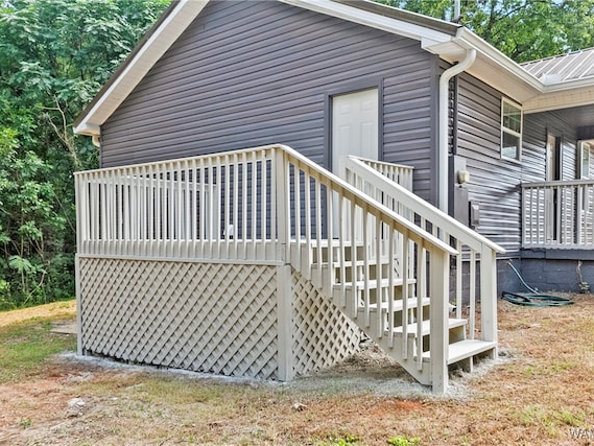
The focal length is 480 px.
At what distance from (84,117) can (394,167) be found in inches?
276

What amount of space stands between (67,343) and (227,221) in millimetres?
3537

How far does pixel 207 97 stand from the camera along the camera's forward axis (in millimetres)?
8410

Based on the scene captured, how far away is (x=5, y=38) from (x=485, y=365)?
13.5 m

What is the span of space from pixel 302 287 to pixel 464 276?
11.0ft

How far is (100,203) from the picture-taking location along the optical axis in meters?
5.59

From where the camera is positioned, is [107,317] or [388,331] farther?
[107,317]

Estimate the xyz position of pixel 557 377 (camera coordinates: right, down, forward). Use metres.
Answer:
(1.97, 1.17, 3.71)

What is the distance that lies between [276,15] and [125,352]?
5387 mm

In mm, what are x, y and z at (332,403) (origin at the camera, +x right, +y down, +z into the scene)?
(244, 1245, 3339)

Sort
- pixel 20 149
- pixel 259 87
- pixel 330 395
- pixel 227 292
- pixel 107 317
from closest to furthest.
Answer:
pixel 330 395, pixel 227 292, pixel 107 317, pixel 259 87, pixel 20 149

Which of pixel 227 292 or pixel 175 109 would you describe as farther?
pixel 175 109

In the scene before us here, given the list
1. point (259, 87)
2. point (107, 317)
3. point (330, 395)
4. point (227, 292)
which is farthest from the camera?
point (259, 87)

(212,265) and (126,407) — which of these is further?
(212,265)

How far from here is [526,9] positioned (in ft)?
56.8

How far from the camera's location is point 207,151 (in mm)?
8403

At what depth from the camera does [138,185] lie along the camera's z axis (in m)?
5.25

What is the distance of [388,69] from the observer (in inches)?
250

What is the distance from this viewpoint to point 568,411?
3039 millimetres

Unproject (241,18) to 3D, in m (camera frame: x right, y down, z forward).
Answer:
(-0.91, -3.37, 7.93)

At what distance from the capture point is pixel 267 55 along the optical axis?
760cm

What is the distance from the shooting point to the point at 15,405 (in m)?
3.75

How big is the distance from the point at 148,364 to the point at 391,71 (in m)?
4.62
